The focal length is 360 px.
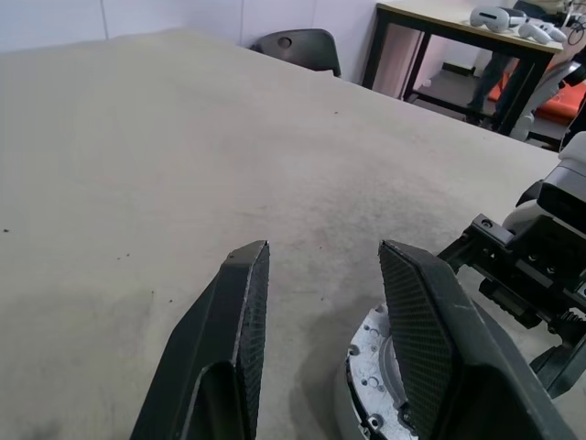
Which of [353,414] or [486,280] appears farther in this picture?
[486,280]

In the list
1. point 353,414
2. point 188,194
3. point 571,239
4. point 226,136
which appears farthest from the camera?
point 226,136

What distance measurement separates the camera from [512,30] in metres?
1.38

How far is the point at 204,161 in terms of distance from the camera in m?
0.36

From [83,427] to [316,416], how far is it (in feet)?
0.36

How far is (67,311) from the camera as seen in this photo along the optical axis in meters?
0.21

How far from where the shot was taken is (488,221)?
0.796ft

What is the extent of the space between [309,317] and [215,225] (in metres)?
0.11

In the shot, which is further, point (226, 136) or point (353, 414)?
point (226, 136)

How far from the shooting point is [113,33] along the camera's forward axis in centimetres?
60.1

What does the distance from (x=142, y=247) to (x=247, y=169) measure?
139mm

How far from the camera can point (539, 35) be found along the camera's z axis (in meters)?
1.32

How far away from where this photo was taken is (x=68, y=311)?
0.21 metres

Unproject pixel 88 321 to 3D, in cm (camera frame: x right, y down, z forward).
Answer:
(-11.9, 5.5, 20.6)

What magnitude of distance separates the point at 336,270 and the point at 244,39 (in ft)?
2.65

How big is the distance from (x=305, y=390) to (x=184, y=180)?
0.21 meters

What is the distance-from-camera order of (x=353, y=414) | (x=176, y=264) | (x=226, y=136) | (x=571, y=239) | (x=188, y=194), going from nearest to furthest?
(x=353, y=414)
(x=571, y=239)
(x=176, y=264)
(x=188, y=194)
(x=226, y=136)

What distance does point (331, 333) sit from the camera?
22.6 cm

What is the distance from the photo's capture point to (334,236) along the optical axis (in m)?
0.30

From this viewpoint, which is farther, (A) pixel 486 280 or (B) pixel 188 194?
(B) pixel 188 194

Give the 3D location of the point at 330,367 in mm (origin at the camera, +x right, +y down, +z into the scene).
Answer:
(20, 82, 209)

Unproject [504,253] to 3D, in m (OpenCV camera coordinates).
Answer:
(0.133, 0.017, 0.226)

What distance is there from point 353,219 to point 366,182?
0.229 ft
